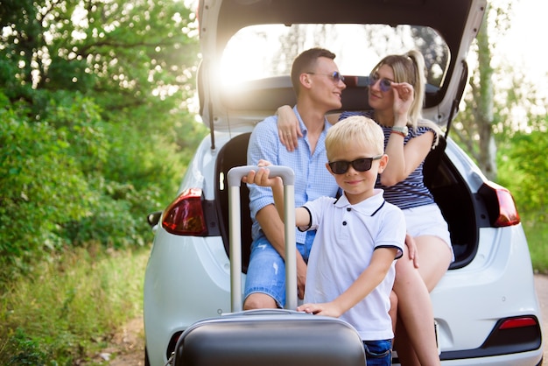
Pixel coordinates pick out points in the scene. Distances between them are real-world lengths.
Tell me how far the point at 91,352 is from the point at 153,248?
1.87m

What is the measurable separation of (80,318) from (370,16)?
3.18 m

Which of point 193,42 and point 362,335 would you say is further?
point 193,42

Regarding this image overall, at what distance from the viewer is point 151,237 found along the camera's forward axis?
40.2ft

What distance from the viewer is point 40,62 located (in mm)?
11094

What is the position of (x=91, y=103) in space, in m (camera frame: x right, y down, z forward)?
(-2.32, -1.01, 8.22)

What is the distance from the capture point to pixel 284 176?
2.35 metres

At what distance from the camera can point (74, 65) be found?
1116cm

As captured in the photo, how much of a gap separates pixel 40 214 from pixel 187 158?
48.2 ft

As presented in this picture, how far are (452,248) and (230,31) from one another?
1.79m

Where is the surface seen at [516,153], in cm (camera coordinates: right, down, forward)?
(411, -50, 1095)

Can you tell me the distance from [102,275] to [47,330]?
1.70 metres

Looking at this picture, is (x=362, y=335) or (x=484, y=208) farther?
(x=484, y=208)

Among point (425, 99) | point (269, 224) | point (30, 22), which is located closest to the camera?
point (269, 224)

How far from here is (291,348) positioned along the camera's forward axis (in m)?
1.88

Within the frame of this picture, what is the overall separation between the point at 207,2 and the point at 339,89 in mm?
844

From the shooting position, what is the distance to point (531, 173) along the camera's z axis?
10688 millimetres

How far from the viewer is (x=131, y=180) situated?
13.0 m

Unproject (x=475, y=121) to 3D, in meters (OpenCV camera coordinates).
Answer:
(4.12, -1.26, 13.17)

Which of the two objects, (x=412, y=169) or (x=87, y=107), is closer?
(x=412, y=169)

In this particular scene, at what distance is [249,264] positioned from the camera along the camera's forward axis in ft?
9.64

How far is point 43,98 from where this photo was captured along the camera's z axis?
10117 millimetres

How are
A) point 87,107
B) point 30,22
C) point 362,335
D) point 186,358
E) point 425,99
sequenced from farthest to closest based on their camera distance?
point 30,22
point 87,107
point 425,99
point 362,335
point 186,358
